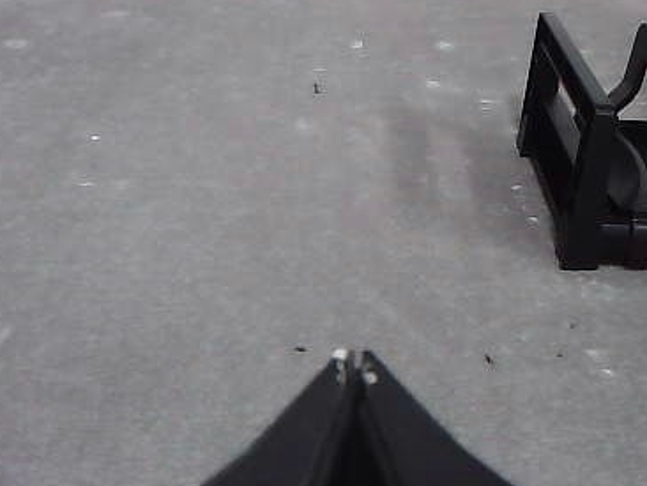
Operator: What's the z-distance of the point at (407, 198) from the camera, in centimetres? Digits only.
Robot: 39.7
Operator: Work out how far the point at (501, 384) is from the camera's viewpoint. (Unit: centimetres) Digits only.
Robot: 29.4
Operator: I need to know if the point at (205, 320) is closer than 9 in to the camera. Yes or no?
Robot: no
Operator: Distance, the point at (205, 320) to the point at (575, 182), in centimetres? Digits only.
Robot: 16.4
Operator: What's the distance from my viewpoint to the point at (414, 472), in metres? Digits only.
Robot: 0.090
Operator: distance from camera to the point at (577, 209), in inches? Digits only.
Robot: 13.3
